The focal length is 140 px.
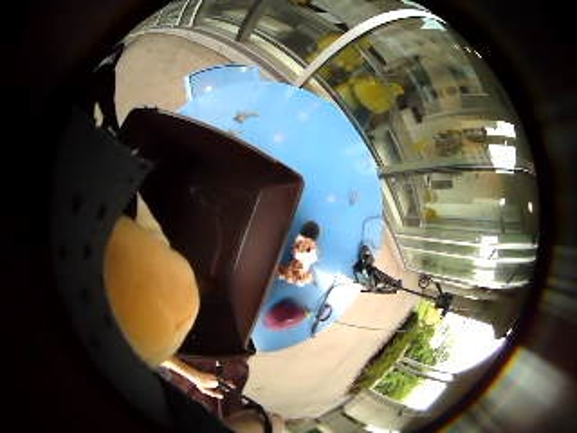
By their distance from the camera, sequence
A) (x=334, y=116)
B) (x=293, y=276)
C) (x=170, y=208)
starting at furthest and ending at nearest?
(x=334, y=116) → (x=293, y=276) → (x=170, y=208)

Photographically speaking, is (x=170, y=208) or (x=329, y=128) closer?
(x=170, y=208)

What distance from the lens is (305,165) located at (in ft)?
1.374

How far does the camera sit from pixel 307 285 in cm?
46.5

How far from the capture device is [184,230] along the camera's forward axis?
0.794ft

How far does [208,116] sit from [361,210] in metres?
0.667

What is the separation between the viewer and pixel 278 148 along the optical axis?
367 millimetres

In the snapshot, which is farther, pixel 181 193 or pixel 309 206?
pixel 309 206

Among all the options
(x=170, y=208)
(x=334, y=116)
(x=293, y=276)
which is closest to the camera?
(x=170, y=208)

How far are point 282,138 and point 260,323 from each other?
2.016 feet

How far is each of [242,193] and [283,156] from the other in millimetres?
168

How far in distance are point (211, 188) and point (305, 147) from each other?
30.4 centimetres

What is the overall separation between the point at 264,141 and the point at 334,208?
0.335m

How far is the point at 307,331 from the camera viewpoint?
19.05 inches

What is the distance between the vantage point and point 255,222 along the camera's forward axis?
0.912ft

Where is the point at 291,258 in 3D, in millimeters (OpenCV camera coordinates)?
(-5, 155, 405)

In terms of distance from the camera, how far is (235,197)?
294 millimetres

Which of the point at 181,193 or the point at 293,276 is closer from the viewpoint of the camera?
the point at 181,193

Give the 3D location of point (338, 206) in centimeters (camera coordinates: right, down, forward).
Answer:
(17.4, -0.8, 50.9)

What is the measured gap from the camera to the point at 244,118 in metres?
0.306

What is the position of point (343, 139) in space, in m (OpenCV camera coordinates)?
(0.210, -0.286, 0.507)

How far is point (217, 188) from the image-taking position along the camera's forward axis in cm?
27.5

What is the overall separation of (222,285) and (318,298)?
401 mm
